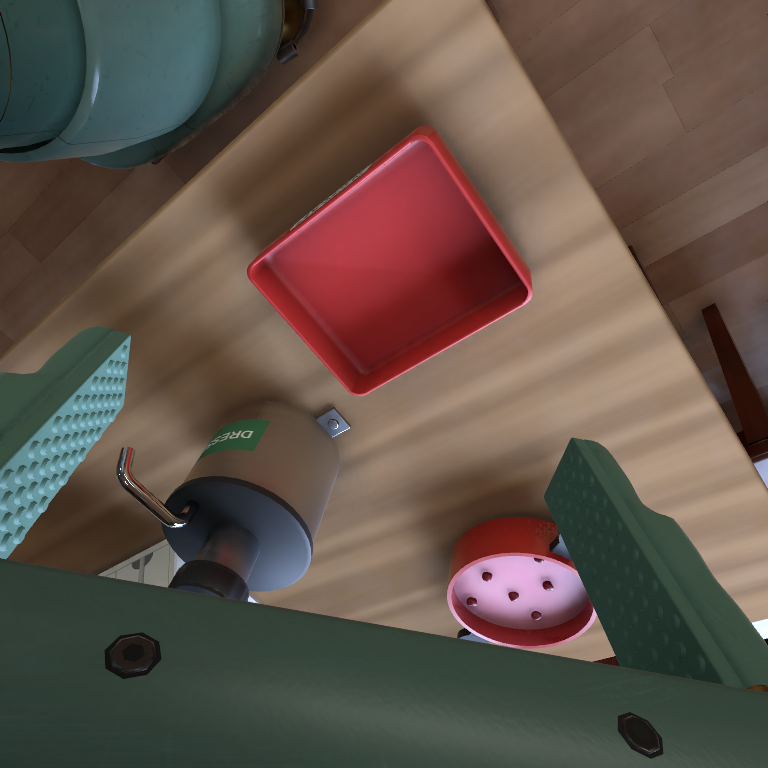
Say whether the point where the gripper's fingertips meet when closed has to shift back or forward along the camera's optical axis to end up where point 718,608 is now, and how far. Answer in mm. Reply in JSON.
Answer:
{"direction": "back", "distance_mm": 47}

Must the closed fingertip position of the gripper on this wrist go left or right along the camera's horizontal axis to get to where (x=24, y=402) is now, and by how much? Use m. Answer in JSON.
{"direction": "left", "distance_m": 0.054}

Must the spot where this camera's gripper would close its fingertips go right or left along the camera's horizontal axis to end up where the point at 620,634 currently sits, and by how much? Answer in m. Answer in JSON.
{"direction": "right", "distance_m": 0.053}

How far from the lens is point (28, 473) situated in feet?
0.326

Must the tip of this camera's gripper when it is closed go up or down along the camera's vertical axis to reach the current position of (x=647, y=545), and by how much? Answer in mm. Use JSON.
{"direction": "down", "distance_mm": 22}

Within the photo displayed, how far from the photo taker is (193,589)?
1.325ft

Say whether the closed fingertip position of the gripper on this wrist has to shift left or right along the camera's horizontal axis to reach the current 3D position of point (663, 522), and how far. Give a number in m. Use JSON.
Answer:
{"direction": "right", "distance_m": 0.067}

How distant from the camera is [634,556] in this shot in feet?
0.386

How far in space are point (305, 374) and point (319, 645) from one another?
0.452m

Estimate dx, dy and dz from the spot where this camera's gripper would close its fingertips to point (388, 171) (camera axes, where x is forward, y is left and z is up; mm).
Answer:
(248, -11, 151)

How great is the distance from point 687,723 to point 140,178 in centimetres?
142.7

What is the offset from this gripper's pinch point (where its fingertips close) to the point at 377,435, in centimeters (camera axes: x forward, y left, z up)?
(37.8, -0.2, -3.6)

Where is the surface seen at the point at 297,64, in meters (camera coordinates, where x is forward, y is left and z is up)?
(1.114, 0.160, 0.592)

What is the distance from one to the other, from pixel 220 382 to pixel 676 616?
0.469 metres

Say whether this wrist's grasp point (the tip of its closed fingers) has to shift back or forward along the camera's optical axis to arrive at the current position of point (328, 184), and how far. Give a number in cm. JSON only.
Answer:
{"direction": "forward", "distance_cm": 26.3}

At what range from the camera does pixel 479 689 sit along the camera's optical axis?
0.200 feet

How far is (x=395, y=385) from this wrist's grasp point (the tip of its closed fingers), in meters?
0.346

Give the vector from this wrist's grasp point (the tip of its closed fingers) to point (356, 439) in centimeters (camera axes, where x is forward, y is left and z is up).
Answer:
(38.5, 1.7, -4.0)

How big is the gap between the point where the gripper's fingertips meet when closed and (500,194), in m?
0.294

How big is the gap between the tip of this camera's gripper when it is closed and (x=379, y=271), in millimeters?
302
